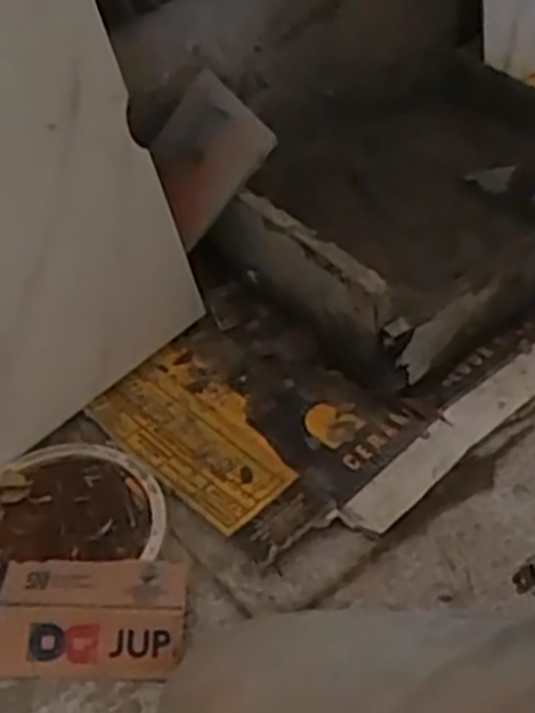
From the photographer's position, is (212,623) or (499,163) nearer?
(212,623)

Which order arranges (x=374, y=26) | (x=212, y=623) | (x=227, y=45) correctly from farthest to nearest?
(x=374, y=26) > (x=227, y=45) > (x=212, y=623)

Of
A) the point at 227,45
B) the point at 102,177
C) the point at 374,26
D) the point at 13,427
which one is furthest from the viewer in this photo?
the point at 374,26

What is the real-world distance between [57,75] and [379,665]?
0.56 metres

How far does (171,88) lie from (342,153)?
22.0cm

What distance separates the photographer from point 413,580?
31.18 inches

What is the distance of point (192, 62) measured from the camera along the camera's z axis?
1061 mm

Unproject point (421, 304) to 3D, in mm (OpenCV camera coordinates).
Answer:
(157, -53, 896)

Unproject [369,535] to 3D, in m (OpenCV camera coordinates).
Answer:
(0.096, 0.169, 0.825)

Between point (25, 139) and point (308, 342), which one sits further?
point (308, 342)

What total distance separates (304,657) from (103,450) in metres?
0.41

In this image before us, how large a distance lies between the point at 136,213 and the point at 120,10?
21.6 centimetres

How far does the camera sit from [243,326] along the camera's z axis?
1.00 meters

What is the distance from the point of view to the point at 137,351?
1.02m

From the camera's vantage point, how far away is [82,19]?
2.527ft

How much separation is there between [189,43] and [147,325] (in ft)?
1.09

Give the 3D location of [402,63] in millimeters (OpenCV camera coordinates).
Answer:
(192, -416, 1259)

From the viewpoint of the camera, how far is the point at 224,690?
23.08 inches

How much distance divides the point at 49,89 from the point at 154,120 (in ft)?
1.08

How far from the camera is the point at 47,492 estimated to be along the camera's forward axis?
86.9 cm

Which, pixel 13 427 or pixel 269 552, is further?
pixel 13 427

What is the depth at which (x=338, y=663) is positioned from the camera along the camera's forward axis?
1.753 ft

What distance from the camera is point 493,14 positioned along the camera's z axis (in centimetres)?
121.9
